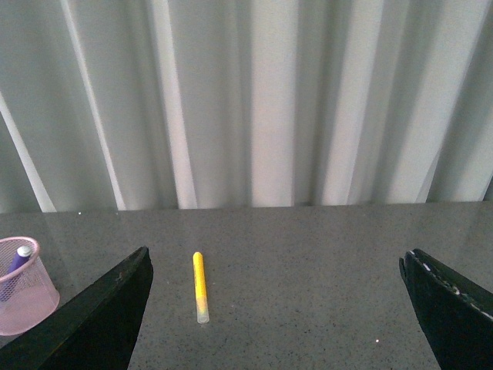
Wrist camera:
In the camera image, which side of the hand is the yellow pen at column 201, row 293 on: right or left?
left
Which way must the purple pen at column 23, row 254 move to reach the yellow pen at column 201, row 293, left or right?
right
